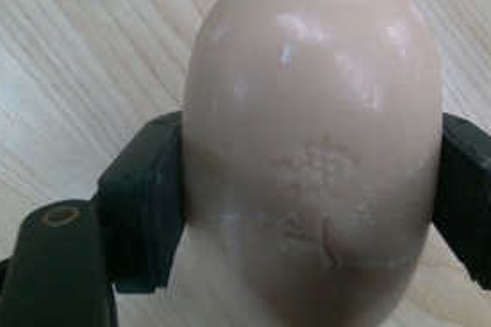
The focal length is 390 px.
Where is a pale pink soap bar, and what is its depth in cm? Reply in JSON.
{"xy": [311, 127], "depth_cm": 7.3}
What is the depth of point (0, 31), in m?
0.14
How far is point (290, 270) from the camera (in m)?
0.08
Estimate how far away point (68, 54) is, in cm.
14.4
